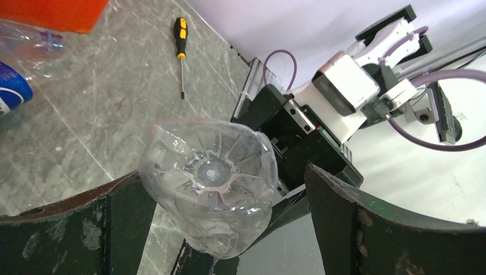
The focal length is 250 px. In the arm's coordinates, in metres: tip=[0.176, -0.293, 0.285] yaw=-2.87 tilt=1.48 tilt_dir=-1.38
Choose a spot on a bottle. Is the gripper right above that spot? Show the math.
Bottle: pixel (31, 47)
Where the gripper would land: (101, 234)
Error right in the picture ≈ -0.155 m
Error up in the picture ≈ 0.195 m
Picture right, in the arm's axes = (cos(yaw), sin(yaw)) = (cos(-2.87), sin(-2.87)) = (-0.963, -0.268)
Picture up, in the arm's axes = (-sin(yaw), cos(yaw)) = (0.268, -0.963)
Move = error right × picture right + error up × picture up = -0.155 × (-0.963, -0.268) + 0.195 × (0.268, -0.963) = (0.202, -0.146) m
New position = tip + move = (0.176, -0.293) + (0.202, -0.146) = (0.378, -0.439) m
Distance to move = √(0.202² + (-0.146)²) = 0.249 m
Lined up (within 0.02 m)? 0.249 ≥ 0.02, so no
